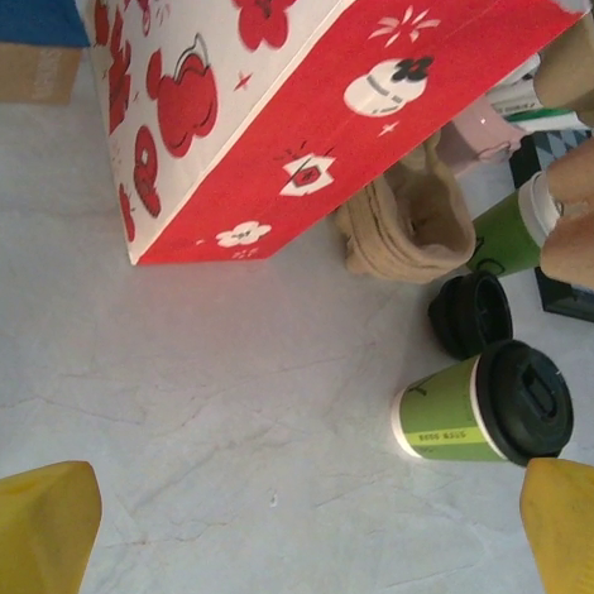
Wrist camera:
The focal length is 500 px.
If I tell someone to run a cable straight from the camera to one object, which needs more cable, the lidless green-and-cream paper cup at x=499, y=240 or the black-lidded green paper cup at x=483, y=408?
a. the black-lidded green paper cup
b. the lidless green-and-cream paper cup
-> b.
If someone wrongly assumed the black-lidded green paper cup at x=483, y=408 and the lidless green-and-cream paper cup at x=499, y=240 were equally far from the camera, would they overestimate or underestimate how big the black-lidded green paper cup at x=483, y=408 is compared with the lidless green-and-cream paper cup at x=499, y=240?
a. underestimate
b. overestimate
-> b.
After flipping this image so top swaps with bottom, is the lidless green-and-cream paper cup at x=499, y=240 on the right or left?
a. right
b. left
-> a.
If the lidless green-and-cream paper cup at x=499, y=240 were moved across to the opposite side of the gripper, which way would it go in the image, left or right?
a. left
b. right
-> a.
